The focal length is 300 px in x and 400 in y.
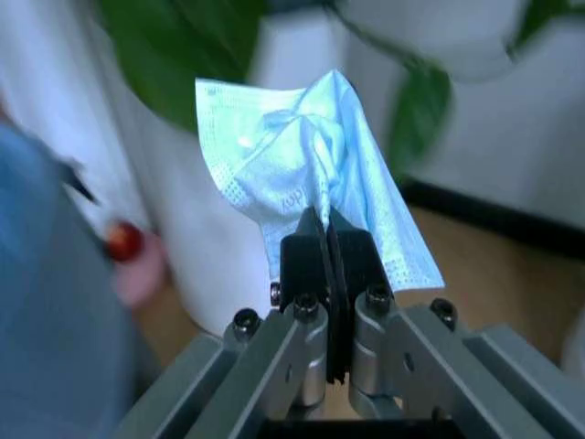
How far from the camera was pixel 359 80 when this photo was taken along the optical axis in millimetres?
751

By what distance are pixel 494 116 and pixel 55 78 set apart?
2.971ft

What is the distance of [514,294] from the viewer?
48.8cm

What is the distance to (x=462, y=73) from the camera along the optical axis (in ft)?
2.083

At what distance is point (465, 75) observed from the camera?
634 millimetres

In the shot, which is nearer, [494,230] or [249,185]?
[249,185]

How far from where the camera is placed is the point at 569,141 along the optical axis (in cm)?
59.5

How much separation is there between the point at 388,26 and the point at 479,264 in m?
0.426

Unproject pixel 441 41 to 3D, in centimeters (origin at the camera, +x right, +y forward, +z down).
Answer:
(32.9, 62.7, -28.9)

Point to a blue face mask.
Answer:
(311,196)

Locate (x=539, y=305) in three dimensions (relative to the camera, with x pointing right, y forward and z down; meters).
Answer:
(0.408, 0.473, 0.102)

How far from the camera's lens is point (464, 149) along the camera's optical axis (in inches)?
27.48

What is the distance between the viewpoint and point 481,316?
1.534 ft

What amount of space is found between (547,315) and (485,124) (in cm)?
33.7

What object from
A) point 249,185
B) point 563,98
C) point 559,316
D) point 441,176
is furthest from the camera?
point 441,176

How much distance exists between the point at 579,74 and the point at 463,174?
23.7 centimetres

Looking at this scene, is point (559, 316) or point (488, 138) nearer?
point (559, 316)

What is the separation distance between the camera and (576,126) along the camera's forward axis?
1.904 feet
